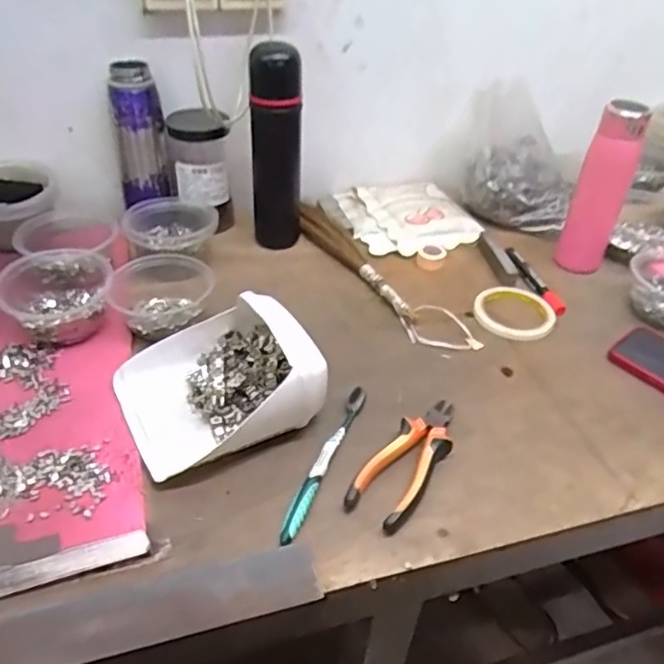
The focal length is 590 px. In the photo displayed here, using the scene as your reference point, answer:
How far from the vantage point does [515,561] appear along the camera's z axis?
0.52 meters

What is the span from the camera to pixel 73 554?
18.00 inches

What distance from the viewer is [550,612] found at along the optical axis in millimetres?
1134

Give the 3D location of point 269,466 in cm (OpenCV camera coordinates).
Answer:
(-5.7, 12.3, 54.2)

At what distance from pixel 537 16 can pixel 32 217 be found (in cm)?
77.4

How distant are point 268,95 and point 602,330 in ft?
1.59

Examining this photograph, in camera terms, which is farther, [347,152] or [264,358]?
[347,152]

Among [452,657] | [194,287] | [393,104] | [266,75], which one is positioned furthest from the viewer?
[452,657]

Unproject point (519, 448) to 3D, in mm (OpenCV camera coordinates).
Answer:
(182, 113, 578)

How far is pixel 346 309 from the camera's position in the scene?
719mm

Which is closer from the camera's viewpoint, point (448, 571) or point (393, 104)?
point (448, 571)

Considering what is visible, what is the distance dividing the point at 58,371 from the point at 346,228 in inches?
16.67

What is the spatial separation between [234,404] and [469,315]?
32.0 cm

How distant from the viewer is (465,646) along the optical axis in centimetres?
108.6

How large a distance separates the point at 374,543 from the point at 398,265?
0.41 m

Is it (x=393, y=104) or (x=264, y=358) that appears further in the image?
(x=393, y=104)

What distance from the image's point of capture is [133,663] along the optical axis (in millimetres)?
424

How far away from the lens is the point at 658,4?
909 millimetres

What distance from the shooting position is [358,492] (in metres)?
0.51

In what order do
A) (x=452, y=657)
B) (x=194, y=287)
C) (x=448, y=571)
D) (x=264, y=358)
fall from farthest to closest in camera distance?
(x=452, y=657)
(x=194, y=287)
(x=264, y=358)
(x=448, y=571)

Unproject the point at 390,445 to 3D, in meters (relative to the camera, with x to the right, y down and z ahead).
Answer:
(0.054, 0.105, 0.549)

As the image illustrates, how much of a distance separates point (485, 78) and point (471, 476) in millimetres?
652

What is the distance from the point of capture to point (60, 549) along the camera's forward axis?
0.46 meters
